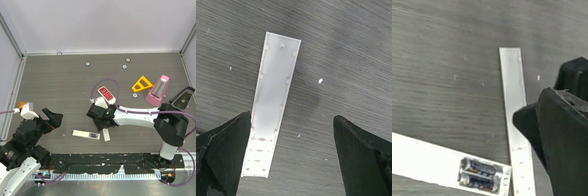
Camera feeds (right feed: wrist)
I want to know how far the spot at column 475, row 98 is from the camera.
The camera is 40.9 cm from the spot at column 475, row 98.
Tell me if the spot at column 414, row 70 is farther away than the spot at column 544, row 177. Return a boolean.
false
Distance to the spot at column 492, row 160 exceeds distance to the spot at column 586, row 148 by how much?
Roughly 30.2 cm farther from the camera.
Find the depth of the spot at column 533, row 135.
Looks like 38.8 cm.
Report the depth value at the spot at column 421, row 169.
The depth is 33.6 cm.
Now find how far the spot at column 492, row 160 is from the spot at column 586, row 148.
Approximately 30.6 cm.
distance the spot at column 533, row 135 and the spot at column 475, row 98
roughly 6.3 cm
